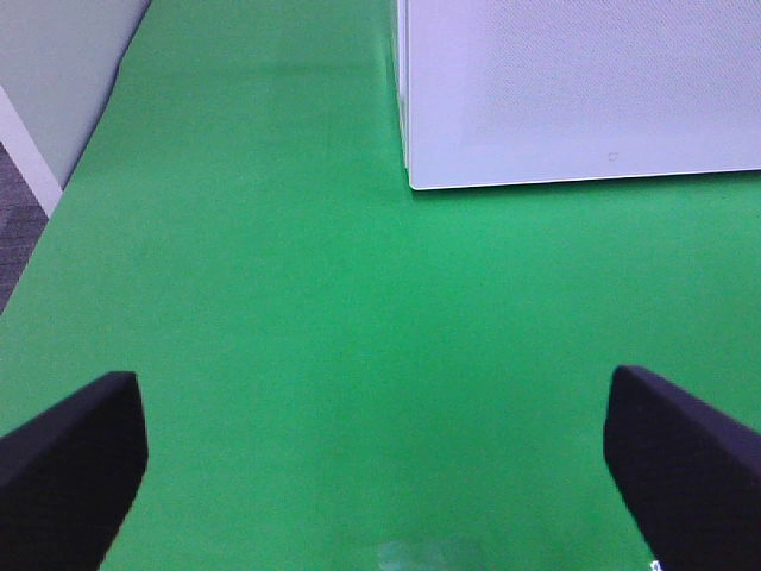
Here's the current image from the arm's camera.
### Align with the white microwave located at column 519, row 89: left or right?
Right

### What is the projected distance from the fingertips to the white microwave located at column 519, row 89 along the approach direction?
393 millimetres

